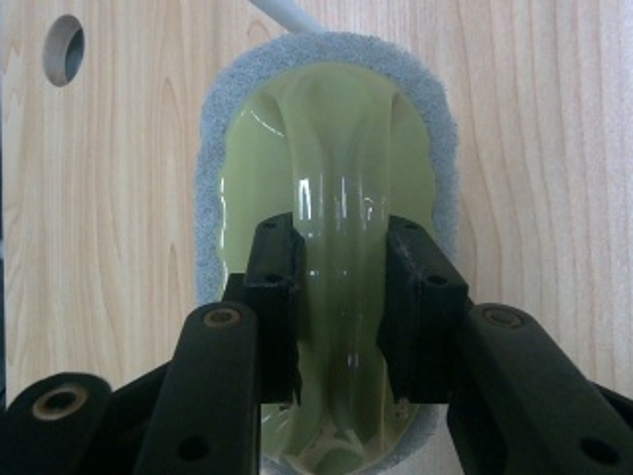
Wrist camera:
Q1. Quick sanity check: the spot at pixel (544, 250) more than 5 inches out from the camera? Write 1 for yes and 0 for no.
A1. 1

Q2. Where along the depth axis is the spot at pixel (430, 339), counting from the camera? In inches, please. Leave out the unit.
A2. 3.1

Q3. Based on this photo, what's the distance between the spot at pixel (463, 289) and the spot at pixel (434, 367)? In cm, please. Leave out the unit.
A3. 1.6

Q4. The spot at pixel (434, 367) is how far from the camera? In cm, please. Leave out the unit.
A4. 8.0

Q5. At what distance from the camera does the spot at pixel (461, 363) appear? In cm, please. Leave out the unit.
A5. 7.4

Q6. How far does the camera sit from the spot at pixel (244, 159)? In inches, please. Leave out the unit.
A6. 4.5

